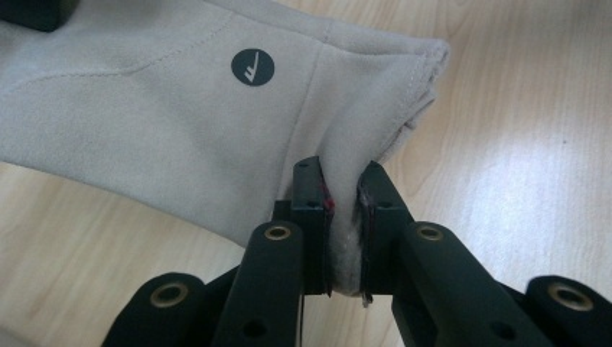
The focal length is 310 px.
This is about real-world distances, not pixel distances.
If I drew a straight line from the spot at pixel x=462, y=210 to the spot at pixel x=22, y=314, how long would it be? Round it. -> approx. 0.31 meters
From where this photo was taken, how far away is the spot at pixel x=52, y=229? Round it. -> approx. 0.24 meters
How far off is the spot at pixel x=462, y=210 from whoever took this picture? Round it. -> approx. 0.19 meters
